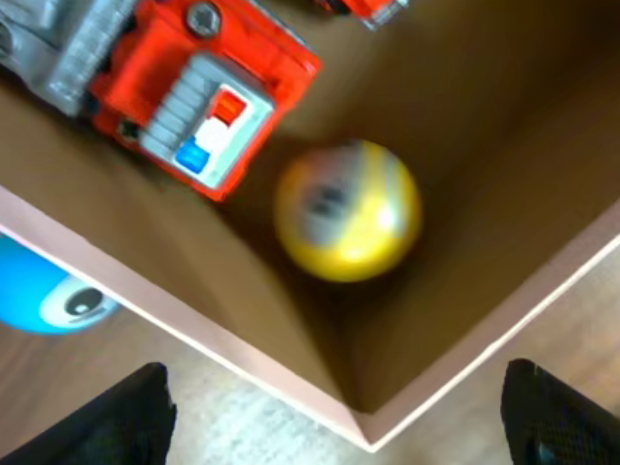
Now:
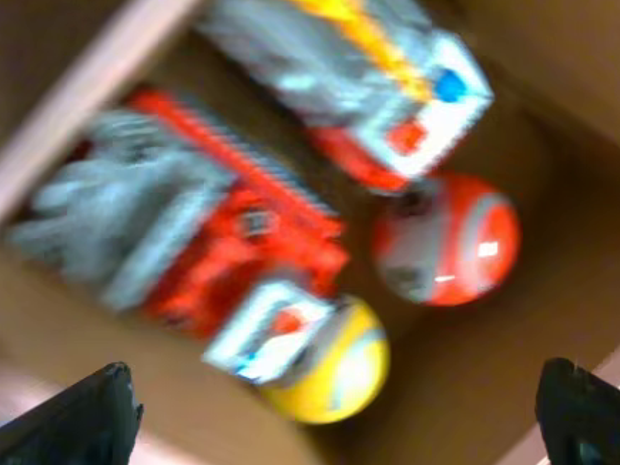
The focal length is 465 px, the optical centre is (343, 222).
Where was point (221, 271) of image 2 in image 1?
[156, 59]
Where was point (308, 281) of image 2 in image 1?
[256, 80]
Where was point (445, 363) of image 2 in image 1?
[445, 234]
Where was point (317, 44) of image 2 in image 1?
out of view
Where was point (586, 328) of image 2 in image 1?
[601, 168]
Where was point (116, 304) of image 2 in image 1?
[54, 100]
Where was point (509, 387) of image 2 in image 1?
[507, 242]
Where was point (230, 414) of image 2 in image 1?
[190, 249]
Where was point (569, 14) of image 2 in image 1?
out of view
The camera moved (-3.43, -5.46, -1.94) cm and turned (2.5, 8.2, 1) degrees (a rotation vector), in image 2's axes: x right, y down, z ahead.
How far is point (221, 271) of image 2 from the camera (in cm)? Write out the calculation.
In image 1: (156, 59)
Lens distortion: small
Corrected for the turn = (156, 59) rotated by (-2.5, -8.2, -1) degrees = (74, 75)
Disparity in y = 75 − 271 = -196 px
Pixels from centre = 75 − 222 = -147 px
Depth = (focal length × move down − pixels from centre × move ahead) / disparity = (465 × (-5.46) − (-147) × (-1.94)) / (-196) = (-2538.9 − 285.18) / (-196) = -2824.08 / (-196) = 14.4 cm
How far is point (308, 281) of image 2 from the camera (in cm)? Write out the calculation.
In image 1: (256, 80)
Lens distortion: small
Corrected for the turn = (256, 80) rotated by (-2.5, -8.2, -1) degrees = (184, 99)
Disparity in y = 99 − 281 = -182 px
Pixels from centre = 99 − 222 = -123 px
Depth = (focal length × move down − pixels from centre × move ahead) / disparity = (465 × (-5.46) − (-123) × (-1.94)) / (-182) = (-2538.9 − 238.62) / (-182) = -2777.52 / (-182) = 15.3 cm
